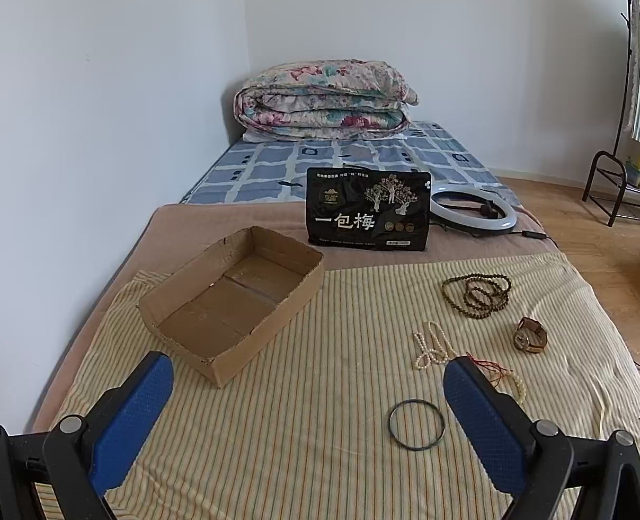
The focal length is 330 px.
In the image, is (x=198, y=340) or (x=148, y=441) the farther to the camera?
(x=198, y=340)

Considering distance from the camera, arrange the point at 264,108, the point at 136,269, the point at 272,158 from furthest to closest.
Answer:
the point at 264,108 → the point at 272,158 → the point at 136,269

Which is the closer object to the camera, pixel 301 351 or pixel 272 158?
pixel 301 351

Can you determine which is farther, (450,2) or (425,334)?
(450,2)

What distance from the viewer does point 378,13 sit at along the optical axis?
4.366 ft

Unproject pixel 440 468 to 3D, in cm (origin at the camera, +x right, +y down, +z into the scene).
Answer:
(13.8, 23.1, 29.3)

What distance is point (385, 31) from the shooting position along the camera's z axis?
54.69 inches

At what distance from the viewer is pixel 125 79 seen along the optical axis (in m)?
0.55

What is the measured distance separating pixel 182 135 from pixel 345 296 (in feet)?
2.36

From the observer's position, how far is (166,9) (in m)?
0.63

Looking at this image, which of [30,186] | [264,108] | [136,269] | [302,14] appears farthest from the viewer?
[302,14]

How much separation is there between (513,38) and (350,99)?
3.889 ft

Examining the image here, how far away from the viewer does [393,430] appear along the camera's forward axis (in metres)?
0.34

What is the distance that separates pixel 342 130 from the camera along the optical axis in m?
1.27

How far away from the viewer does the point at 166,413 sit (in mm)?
350

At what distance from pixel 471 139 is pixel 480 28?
695 mm

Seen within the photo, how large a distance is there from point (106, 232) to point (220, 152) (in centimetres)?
76.1

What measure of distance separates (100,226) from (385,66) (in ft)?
3.83

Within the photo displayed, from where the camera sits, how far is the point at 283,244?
56.1 cm

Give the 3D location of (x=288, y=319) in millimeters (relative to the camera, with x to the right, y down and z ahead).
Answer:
(-46, 86, 470)

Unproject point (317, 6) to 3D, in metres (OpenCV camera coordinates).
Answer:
(0.005, -1.312, 1.322)

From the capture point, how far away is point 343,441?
1.082 ft

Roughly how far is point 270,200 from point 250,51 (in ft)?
3.88
